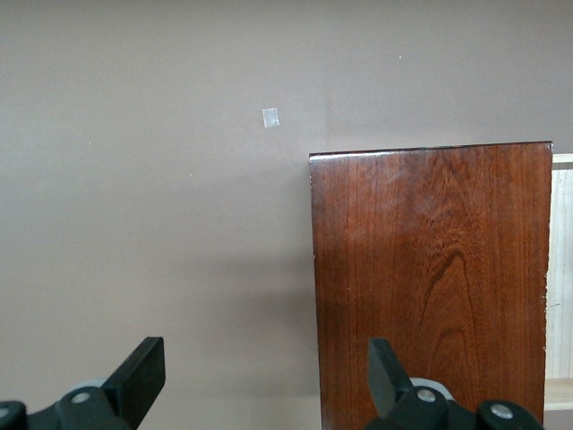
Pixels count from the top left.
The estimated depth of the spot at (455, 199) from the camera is 37.2 cm.
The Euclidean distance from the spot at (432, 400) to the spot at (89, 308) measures 67.2 cm.
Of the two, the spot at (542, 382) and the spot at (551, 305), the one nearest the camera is the spot at (542, 382).
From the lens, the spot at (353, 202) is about 37.7 cm away.
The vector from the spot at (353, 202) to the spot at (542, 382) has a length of 29.9 cm.
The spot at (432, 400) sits 10.1 cm from the camera.
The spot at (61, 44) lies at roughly 57.1 cm from the camera.
